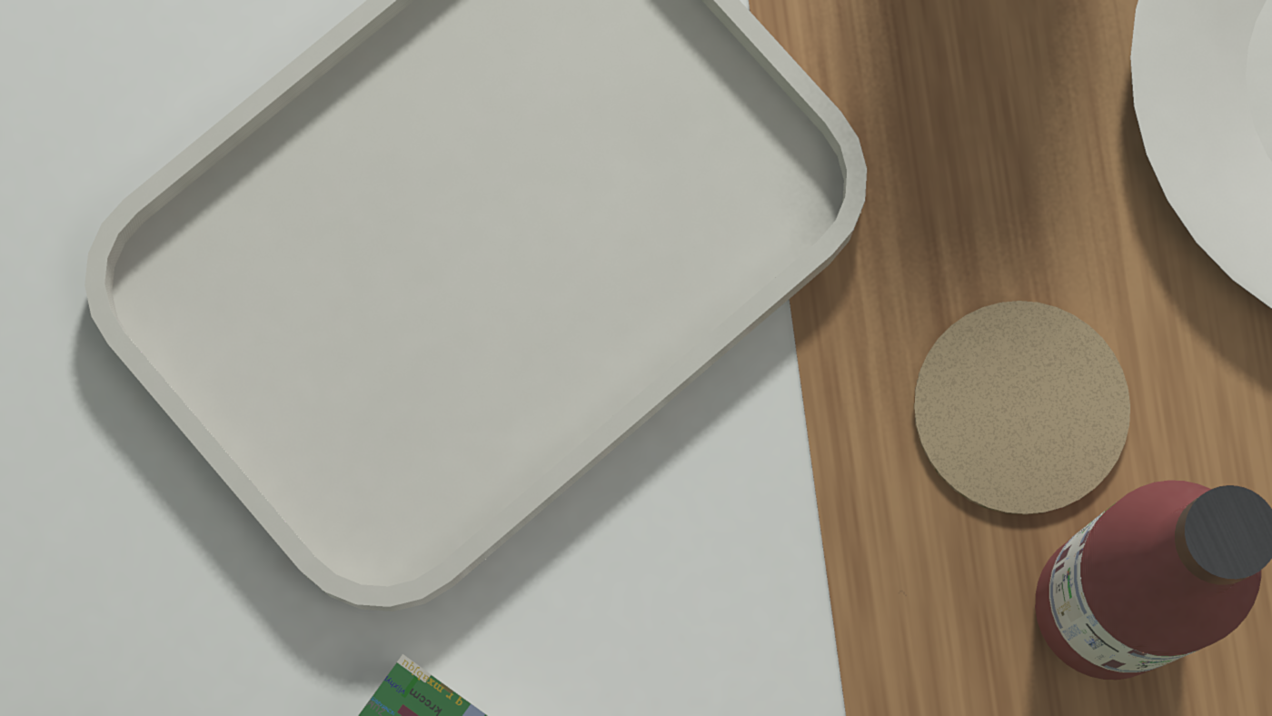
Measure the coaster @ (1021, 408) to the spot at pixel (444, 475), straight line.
0.233m

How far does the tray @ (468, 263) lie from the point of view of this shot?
1.148m

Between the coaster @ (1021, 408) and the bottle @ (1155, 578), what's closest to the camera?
the bottle

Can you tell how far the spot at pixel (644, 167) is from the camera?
1.155m

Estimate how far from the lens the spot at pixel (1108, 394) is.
1.137m

